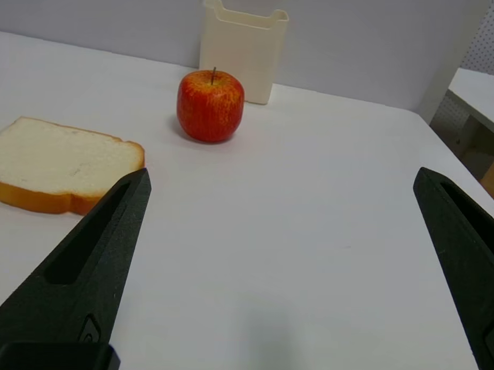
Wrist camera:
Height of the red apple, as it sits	6.8 cm
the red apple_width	7.1 cm
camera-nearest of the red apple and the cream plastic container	the red apple
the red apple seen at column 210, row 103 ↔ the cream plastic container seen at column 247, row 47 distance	16.0 cm
